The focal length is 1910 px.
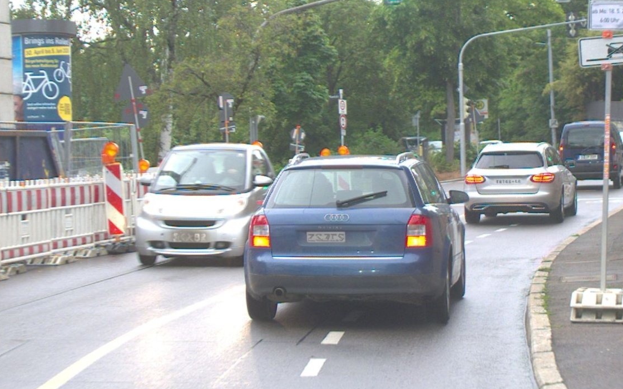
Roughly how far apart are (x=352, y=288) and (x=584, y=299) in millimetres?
2905

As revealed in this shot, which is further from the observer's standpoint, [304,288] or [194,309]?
[194,309]

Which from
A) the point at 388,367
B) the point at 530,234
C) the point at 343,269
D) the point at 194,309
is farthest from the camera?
the point at 530,234

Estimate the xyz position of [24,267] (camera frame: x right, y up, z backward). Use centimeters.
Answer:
(-339, -87, -2247)

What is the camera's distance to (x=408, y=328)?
15.5 m

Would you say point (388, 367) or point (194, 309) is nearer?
point (388, 367)

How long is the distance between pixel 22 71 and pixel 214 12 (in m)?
23.6

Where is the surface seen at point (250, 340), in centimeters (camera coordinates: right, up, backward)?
(-48, -112, -1470)

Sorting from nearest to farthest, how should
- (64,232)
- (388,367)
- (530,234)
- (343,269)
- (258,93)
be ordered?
(388,367)
(343,269)
(64,232)
(530,234)
(258,93)

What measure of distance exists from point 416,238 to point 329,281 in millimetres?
767

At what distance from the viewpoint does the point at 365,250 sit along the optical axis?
15052 millimetres

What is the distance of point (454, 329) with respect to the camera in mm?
15739

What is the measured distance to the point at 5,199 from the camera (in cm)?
2141

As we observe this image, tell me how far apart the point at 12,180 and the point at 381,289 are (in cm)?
1047

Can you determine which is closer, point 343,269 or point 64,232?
point 343,269

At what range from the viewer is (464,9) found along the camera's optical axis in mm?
78446

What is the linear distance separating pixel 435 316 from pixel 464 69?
210ft

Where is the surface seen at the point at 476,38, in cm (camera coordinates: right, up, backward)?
(677, 637, -7856)

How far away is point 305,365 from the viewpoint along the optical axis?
43.1 feet

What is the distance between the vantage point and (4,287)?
20.7 meters

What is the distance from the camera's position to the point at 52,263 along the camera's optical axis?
24422mm

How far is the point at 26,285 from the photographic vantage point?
66.9ft

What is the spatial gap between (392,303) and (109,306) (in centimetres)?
401
